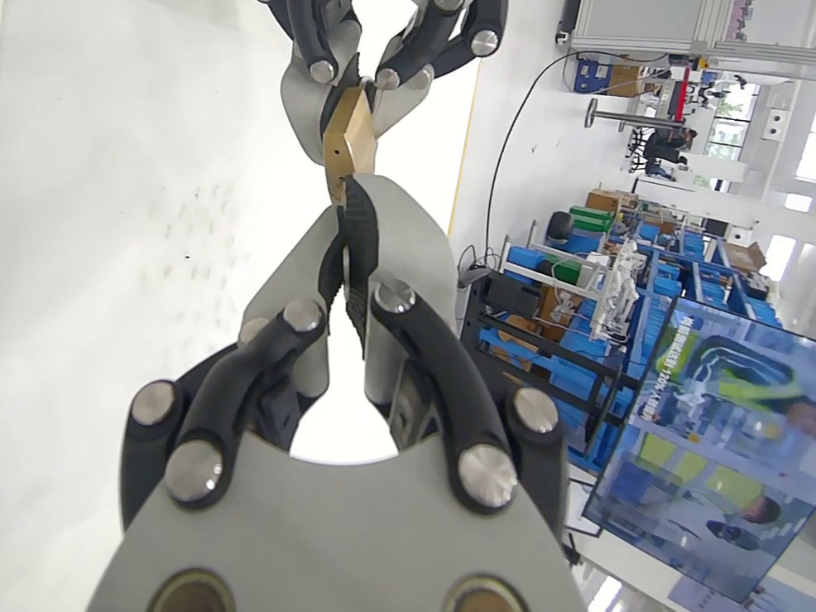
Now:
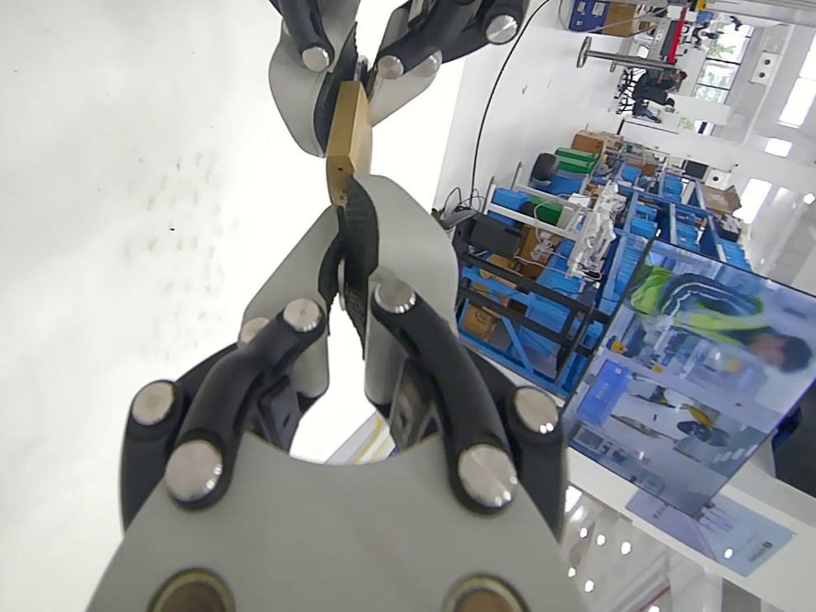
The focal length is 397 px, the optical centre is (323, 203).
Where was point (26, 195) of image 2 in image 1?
[55, 213]
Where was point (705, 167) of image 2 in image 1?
[725, 225]
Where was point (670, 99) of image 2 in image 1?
[683, 157]
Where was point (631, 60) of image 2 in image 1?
[638, 119]
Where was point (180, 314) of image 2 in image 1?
[191, 346]
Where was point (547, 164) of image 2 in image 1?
[562, 222]
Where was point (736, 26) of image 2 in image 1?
[742, 85]
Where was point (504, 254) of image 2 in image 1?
[523, 315]
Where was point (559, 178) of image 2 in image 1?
[575, 237]
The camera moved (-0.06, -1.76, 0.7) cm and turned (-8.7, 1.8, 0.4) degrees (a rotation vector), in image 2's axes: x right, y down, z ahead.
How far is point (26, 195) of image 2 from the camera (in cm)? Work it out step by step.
Match in image 1: (55, 213)
Lens distortion: too large to triangulate
Estimated depth ~ 16.6 cm
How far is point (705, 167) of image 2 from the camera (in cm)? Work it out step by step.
Match in image 1: (725, 225)
Lens distortion: too large to triangulate
Estimated depth ~ 556.8 cm
